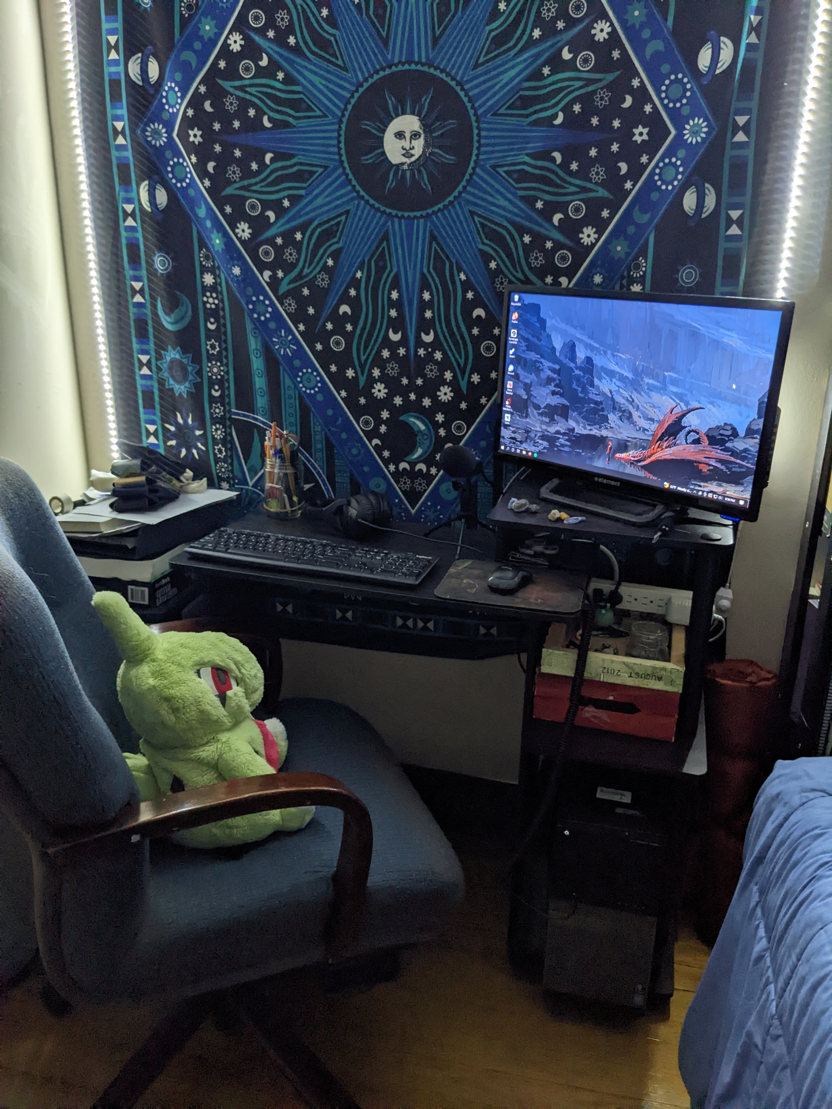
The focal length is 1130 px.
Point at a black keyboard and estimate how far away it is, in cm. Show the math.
Location: (314, 557)
Edges: (192, 543), (429, 570)
Apparent size = √((429 - 192)² + (570 - 543)²) = 239 px
Physical size ≈ 42.6 cm
Depth = focal length · physical size / apparent size = 1130 · 42.6 / 239 = 201.4 cm
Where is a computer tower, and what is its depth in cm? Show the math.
Location: (598, 891)
Edges: (585, 997), (616, 771)
Apparent size = √((616 - 585)² + (997 - 771)²) = 228 px
Physical size ≈ 40.0 cm
Depth = focal length · physical size / apparent size = 1130 · 40.0 / 228 = 198.2 cm
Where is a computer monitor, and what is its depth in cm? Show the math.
Location: (646, 392)
Edges: (501, 367), (774, 414)
Apparent size = √((774 - 501)² + (414 - 367)²) = 277 px
Physical size ≈ 47.3 cm
Depth = focal length · physical size / apparent size = 1130 · 47.3 / 277 = 193.0 cm
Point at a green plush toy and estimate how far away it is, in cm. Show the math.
Location: (196, 719)
Edges: (119, 595), (263, 836)
Apparent size = √((263 - 119)² + (836 - 595)²) = 281 px
Physical size ≈ 42.1 cm
Depth = focal length · physical size / apparent size = 1130 · 42.1 / 281 = 169.3 cm
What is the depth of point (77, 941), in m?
1.51
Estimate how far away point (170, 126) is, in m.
2.21
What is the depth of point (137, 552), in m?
2.08
